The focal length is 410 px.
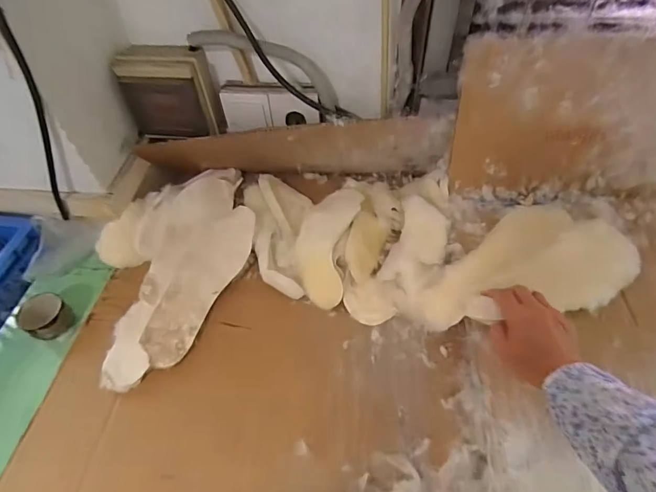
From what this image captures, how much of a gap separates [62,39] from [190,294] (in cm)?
38.8

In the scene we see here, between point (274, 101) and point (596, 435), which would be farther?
point (274, 101)

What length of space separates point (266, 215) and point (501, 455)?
48.8 centimetres

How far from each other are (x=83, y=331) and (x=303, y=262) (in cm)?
35.1

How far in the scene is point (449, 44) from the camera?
60.0 centimetres

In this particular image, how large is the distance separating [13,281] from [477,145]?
30.88 inches

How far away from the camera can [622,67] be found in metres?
0.56

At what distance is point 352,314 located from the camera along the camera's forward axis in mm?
599

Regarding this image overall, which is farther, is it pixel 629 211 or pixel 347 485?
pixel 629 211

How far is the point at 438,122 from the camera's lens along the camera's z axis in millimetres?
662

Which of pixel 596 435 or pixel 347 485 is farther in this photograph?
pixel 347 485

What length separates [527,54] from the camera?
0.56 metres

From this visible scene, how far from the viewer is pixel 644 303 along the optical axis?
1.713 ft

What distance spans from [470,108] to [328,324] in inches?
15.16

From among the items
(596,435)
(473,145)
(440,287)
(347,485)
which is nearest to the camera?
(596,435)

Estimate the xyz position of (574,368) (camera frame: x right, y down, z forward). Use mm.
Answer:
(238, 119, 396)

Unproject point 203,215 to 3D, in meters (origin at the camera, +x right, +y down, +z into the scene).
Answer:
(-0.219, -0.053, 0.718)

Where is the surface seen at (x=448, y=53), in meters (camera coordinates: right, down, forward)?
(0.180, -0.289, 0.612)

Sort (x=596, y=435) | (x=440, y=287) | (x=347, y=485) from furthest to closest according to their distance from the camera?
(x=440, y=287) → (x=347, y=485) → (x=596, y=435)

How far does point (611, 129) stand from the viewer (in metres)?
0.61

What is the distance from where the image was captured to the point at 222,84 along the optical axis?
72.9 centimetres

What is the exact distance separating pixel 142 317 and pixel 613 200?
0.74 meters

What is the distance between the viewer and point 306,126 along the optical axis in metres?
0.69
